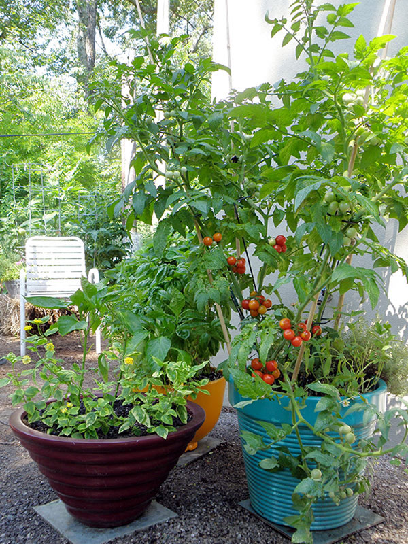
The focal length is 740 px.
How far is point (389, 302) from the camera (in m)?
2.734
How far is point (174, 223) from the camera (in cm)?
213.8
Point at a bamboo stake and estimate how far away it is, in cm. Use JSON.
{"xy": [215, 303], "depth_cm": 226.5}
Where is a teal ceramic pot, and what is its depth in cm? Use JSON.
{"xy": [282, 481], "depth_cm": 200.7}
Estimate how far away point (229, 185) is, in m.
2.206
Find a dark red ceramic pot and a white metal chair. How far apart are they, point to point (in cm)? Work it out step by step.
Dark red ceramic pot: pixel (106, 469), depth ≈ 189.0 cm
White metal chair: pixel (52, 273), depth ≈ 460.1 cm
Difference in the image plane ≈ 85.8 cm
Depth difference = 460.1 - 189.0 = 271.1 cm
Distance = √(difference in the image plane² + depth difference²) = √(85.8² + 271.1²) = 284.4 cm
